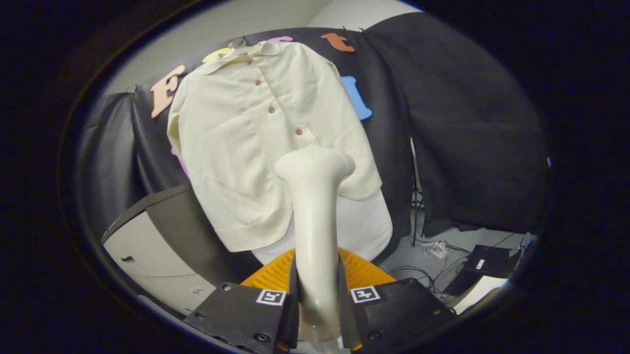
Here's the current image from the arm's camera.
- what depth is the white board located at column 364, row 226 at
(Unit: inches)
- approx. 13.7in
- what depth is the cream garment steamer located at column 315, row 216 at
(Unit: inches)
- approx. 4.6in
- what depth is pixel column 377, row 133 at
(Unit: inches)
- approx. 29.4in
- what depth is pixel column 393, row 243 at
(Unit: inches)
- approx. 42.6in
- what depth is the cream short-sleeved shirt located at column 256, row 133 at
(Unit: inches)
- approx. 11.9in
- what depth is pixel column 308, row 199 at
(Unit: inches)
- approx. 4.8in
